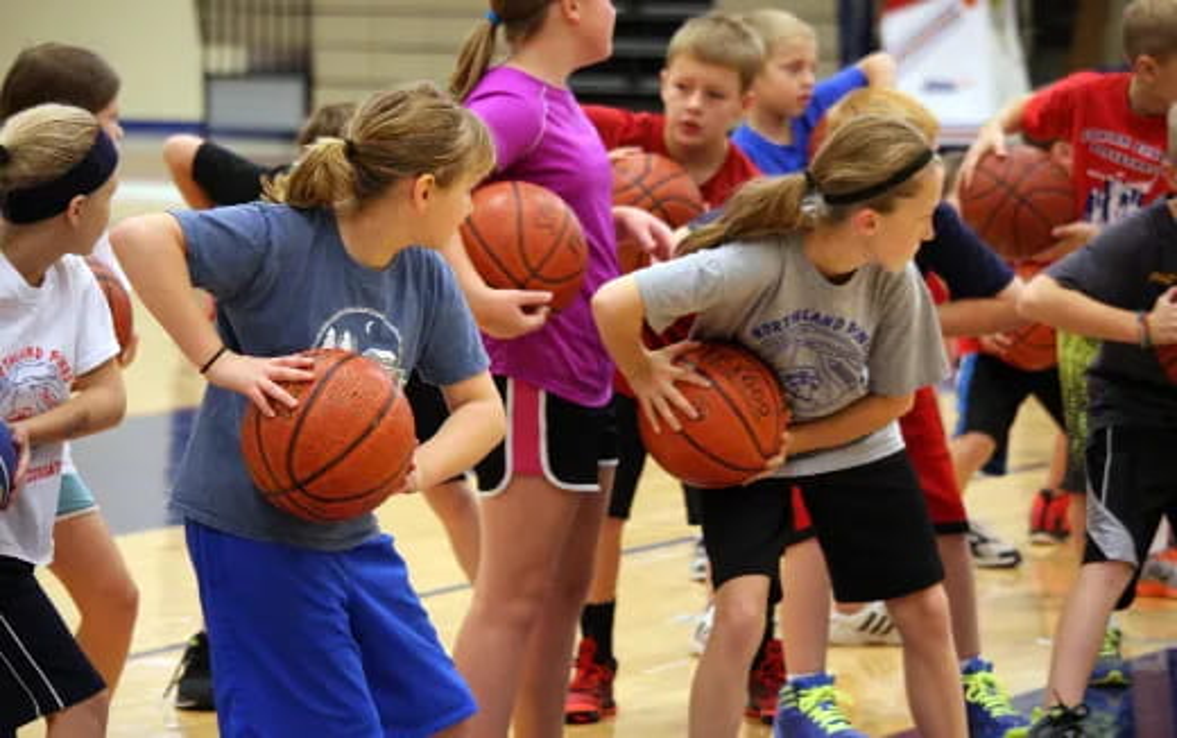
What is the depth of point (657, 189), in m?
9.04
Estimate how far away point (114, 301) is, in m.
8.34
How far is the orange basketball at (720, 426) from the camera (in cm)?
756.6
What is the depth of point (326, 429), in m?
6.05
